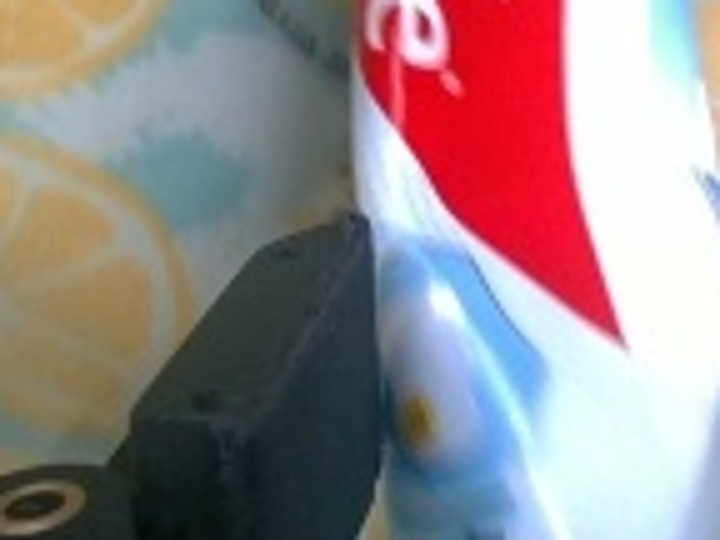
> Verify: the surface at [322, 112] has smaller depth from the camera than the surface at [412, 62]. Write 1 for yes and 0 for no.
0
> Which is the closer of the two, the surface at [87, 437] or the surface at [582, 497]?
surface at [582, 497]
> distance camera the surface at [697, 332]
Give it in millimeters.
92
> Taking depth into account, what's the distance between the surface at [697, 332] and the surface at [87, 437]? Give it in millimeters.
79
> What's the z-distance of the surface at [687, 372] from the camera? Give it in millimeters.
90
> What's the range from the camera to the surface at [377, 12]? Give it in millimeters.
102
